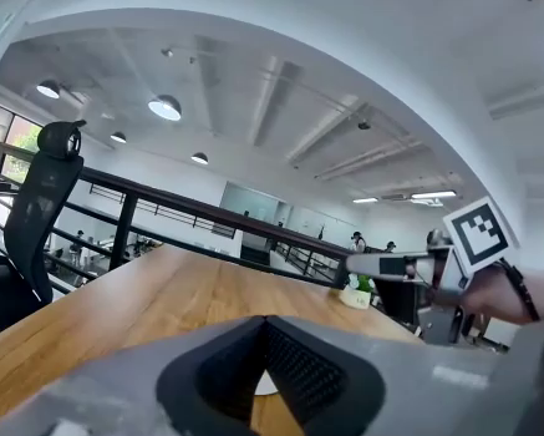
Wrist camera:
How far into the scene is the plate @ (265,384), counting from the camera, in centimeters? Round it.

22 centimeters, roughly.

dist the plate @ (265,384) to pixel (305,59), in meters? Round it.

Roughly 1.59 meters in a straight line.

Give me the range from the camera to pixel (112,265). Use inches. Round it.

31 inches or so.

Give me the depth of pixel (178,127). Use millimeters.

Maybe 5279 millimeters.

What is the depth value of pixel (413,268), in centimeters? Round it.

I'd estimate 18 centimeters.

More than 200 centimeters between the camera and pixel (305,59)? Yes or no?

No

